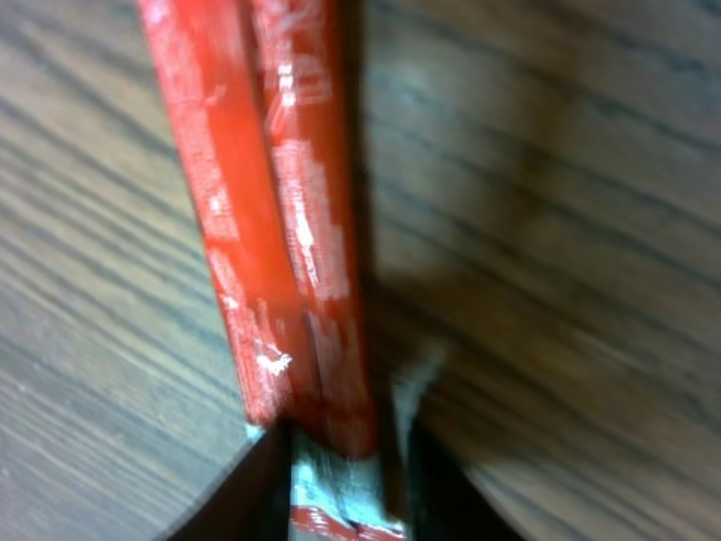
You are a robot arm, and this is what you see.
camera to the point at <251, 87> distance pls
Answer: 7.1 centimeters.
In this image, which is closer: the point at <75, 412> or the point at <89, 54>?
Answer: The point at <89, 54>.
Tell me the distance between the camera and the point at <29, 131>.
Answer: 8.9 centimeters.
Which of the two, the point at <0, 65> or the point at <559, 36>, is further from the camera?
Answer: The point at <0, 65>.
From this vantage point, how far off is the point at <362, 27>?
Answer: 6.8 centimeters.
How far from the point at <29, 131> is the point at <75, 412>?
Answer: 6.9 centimeters.
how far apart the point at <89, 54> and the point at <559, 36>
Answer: 7.3 centimeters.
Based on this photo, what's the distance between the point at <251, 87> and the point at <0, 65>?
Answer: 5.1 centimeters.
